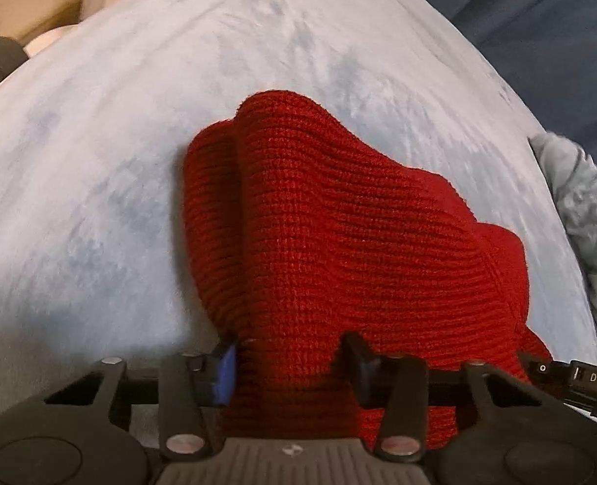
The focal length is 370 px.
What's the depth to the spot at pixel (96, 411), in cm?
It's 6.5 cm away.
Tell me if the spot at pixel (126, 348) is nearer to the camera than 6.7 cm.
No
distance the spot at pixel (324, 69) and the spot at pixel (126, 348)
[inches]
The distance is about 12.9 in.
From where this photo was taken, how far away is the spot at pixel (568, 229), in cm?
Maybe 76.8 cm.
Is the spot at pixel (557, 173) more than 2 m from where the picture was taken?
No
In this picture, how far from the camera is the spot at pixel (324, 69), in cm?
About 35.6 cm from the camera.
